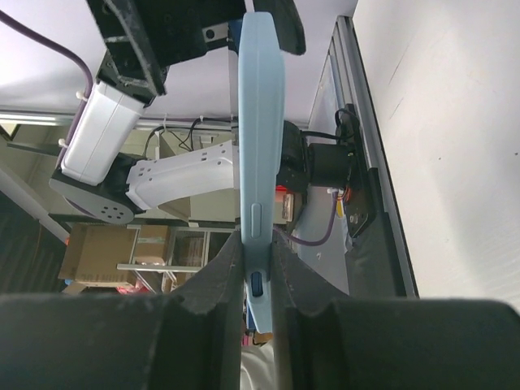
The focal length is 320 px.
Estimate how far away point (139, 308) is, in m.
0.033
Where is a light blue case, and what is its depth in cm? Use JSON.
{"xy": [261, 61], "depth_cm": 8.7}
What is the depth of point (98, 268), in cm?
258.1
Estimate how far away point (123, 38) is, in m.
0.188
